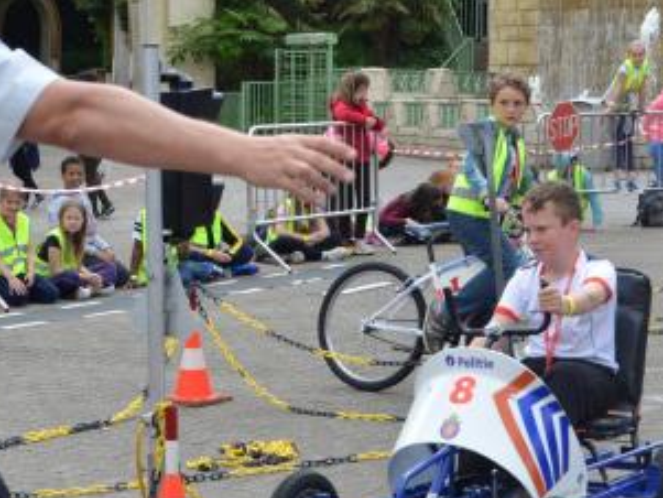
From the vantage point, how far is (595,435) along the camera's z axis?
6.91m

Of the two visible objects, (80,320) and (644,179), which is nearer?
(80,320)

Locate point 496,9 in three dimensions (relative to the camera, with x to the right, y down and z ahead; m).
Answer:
(3.90, -5.64, 43.14)

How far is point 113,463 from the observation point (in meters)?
8.57

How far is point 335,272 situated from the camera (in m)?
16.8

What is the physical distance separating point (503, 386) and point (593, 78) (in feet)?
120

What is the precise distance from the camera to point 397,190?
25.2 meters

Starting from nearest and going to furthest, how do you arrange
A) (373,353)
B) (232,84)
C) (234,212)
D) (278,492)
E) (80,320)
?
1. (278,492)
2. (373,353)
3. (80,320)
4. (234,212)
5. (232,84)

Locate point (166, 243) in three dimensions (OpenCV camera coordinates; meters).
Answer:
(-0.60, -0.02, 6.72)

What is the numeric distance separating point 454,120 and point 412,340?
81.9ft

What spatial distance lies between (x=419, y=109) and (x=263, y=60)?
13.1 feet

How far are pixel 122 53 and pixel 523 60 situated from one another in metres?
11.7

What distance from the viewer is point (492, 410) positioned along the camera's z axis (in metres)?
6.25

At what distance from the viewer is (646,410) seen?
969 cm

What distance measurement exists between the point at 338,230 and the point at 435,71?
21614 millimetres

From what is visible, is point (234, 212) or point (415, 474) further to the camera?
point (234, 212)

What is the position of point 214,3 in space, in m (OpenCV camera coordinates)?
(-2.31, -4.86, 36.29)

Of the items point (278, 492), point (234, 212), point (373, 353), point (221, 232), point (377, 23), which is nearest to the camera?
point (278, 492)

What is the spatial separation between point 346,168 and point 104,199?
19.1 meters

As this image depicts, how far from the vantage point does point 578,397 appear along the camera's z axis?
267 inches

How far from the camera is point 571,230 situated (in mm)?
6957

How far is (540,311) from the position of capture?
22.2ft

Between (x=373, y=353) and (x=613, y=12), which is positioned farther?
(x=613, y=12)
